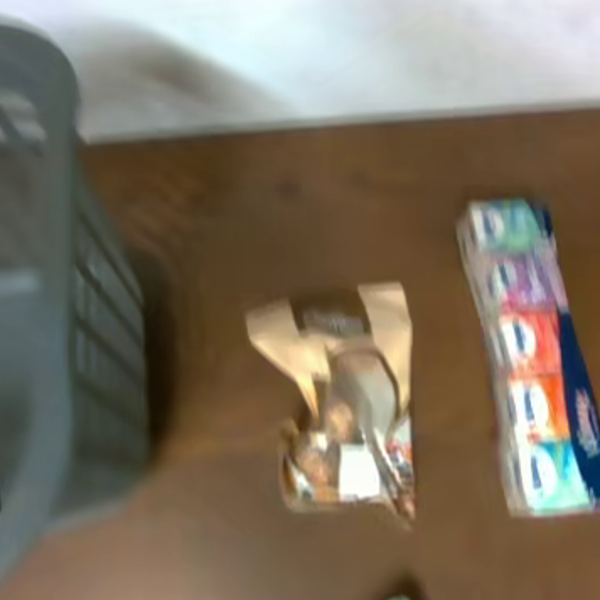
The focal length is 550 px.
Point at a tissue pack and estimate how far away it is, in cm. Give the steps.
Location: (538, 375)
Edges: (507, 199), (565, 514)
Apparent size = sqrt((565 - 507)^2 + (514 - 199)^2) = 320 px
True size: about 27.0 cm
Distance = focal length * true size / apparent size = 550 * 27.0 / 320 = 46.4 cm
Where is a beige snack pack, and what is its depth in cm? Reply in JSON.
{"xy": [344, 400], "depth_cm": 45.2}
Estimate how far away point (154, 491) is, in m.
0.477
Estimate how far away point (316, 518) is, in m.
0.465
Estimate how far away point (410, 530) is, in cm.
45.8
